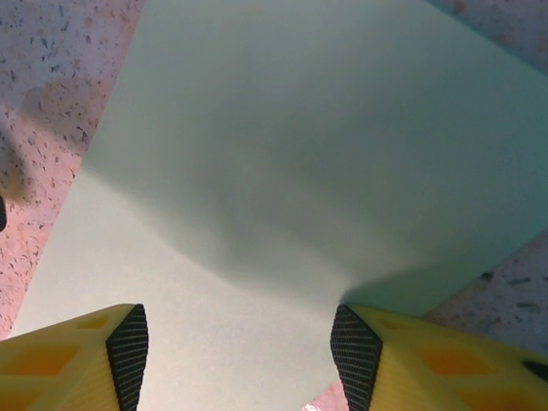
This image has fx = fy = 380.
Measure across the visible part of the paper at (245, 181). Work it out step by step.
Real span ≈ 10.3 cm
Endpoints: (99, 122), (478, 275)
Apparent span = √((478 − 99)² + (275 − 122)²) = 409 px
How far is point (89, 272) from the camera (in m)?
0.136
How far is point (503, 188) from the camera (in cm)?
6.9
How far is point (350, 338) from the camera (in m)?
0.084
